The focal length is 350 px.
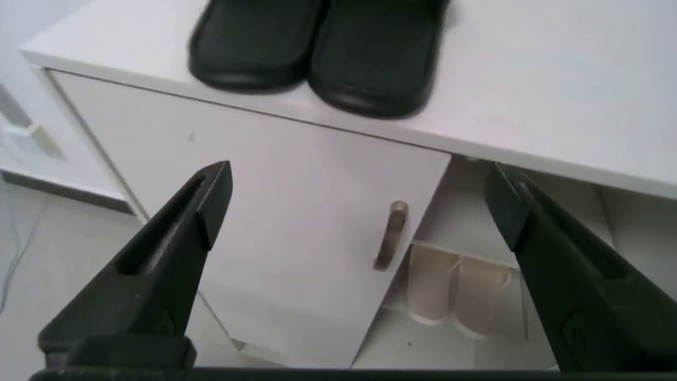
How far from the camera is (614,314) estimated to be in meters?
0.067

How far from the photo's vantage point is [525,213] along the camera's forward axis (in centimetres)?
9.9

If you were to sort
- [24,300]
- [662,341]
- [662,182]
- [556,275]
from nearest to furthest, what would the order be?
[662,341] < [556,275] < [662,182] < [24,300]

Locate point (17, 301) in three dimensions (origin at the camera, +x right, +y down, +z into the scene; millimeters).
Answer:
(-796, 278, 855)

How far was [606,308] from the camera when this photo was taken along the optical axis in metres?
0.069

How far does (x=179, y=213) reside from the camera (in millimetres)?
95

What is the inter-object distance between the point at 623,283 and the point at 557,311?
1.7 centimetres

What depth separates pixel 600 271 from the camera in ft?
0.258

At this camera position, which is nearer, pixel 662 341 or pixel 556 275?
pixel 662 341

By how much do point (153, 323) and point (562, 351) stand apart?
0.310ft

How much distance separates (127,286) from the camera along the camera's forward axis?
0.235ft

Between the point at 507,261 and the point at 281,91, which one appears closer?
the point at 281,91

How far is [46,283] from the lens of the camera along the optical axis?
0.881 metres

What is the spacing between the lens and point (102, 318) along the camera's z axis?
6.5 centimetres

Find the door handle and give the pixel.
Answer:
(391, 235)

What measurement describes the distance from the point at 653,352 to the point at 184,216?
104mm

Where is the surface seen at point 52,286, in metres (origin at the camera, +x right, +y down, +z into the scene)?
(-0.727, 0.248, 0.876)

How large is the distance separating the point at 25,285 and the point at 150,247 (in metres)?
1.117
